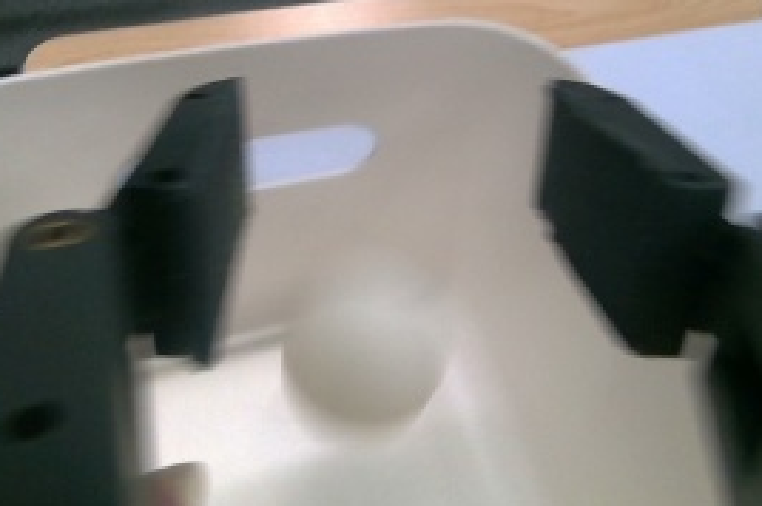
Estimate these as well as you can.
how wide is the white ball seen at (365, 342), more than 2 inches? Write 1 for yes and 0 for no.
1
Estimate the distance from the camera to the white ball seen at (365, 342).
10.0 inches
